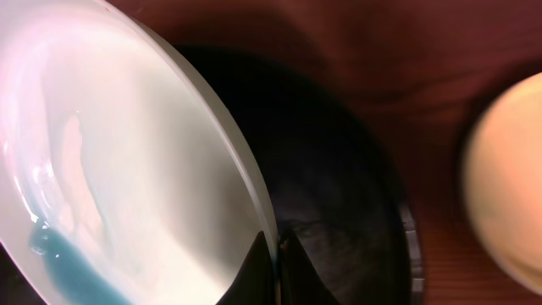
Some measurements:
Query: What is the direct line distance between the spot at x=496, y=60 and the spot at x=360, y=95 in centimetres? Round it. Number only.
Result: 13
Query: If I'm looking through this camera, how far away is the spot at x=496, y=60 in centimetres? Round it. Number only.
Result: 24
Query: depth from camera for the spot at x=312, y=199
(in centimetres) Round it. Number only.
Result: 23
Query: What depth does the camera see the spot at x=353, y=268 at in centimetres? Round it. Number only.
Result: 22
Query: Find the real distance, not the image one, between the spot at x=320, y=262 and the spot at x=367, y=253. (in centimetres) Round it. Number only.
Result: 4
